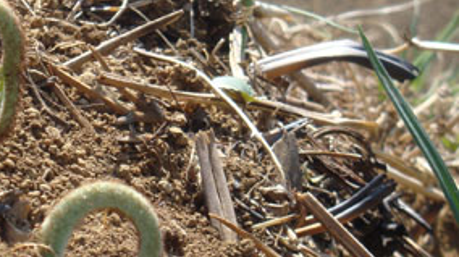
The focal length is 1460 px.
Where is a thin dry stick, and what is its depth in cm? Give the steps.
Position in the image: (218, 99)
Opposite edges: (99, 80), (377, 125)
Size in pixels = √((377 - 99)² + (125 - 80)²) = 282 px
True size ≈ 14.1 cm
Distance = focal length × true size / size in pixels = 1460 × 14.1 / 282 = 73.0 cm
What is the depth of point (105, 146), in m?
0.702
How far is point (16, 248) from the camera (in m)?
0.616
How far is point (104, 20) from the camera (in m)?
0.776
